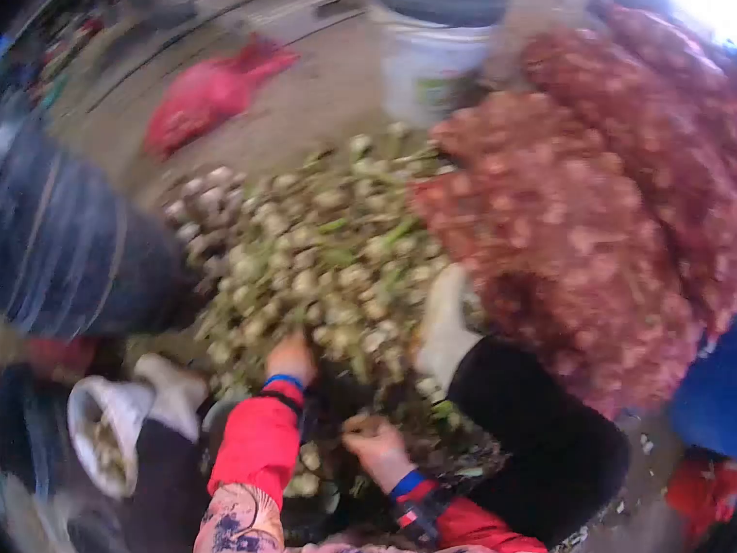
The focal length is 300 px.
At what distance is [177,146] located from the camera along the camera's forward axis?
816 millimetres

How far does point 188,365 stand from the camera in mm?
664

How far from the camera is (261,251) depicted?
64.1 cm

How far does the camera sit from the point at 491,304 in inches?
23.32

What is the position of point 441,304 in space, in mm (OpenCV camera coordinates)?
(148, 56, 594)

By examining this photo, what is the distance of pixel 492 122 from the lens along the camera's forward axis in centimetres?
45.9

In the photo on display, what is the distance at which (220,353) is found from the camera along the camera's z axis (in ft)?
2.122

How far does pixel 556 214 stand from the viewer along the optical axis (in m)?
0.400

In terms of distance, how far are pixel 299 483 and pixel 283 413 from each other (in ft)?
0.883

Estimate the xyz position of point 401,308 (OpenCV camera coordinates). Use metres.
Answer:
(0.072, 0.071, 0.661)

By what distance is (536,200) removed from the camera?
0.423 m

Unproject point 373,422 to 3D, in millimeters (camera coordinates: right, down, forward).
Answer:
(5, 218, 413)

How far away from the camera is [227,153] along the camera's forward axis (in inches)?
30.90

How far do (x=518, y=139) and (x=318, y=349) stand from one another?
1.782 feet

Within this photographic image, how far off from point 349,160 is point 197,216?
440 millimetres
